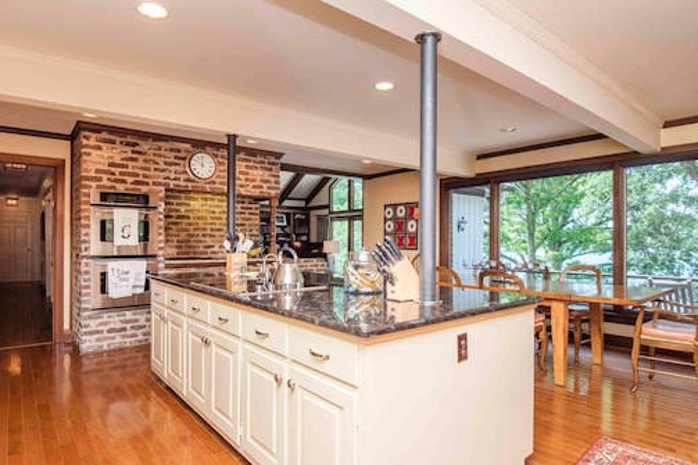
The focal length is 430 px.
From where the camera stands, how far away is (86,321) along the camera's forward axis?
171 inches

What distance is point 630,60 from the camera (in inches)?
119

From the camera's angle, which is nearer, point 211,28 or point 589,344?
point 211,28

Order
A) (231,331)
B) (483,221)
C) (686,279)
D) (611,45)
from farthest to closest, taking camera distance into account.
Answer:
1. (483,221)
2. (686,279)
3. (611,45)
4. (231,331)

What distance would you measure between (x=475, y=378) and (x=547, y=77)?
1944 mm

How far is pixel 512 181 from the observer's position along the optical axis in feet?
19.7

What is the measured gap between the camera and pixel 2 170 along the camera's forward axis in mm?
6857

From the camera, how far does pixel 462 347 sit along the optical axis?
1.78 metres

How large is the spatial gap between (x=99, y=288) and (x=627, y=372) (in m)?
5.16

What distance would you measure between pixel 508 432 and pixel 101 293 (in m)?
4.11

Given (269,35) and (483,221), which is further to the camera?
(483,221)

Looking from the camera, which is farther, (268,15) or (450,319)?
(268,15)

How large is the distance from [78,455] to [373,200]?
6279 mm

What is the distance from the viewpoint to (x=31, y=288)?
981 cm

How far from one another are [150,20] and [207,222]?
410 cm

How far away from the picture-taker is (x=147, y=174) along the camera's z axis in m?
4.76

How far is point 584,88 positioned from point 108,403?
407 centimetres

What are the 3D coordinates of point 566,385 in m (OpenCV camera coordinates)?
(1.77, 1.25, 3.48)

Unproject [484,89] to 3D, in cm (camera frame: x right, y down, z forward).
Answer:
(113, -119, 361)

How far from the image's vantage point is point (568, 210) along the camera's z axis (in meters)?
5.42

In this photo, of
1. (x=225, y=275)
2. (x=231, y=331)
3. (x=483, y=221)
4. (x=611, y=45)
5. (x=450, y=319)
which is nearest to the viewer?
(x=450, y=319)

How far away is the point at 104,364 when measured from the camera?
3906 millimetres

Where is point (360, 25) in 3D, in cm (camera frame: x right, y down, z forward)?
(6, -121, 253)
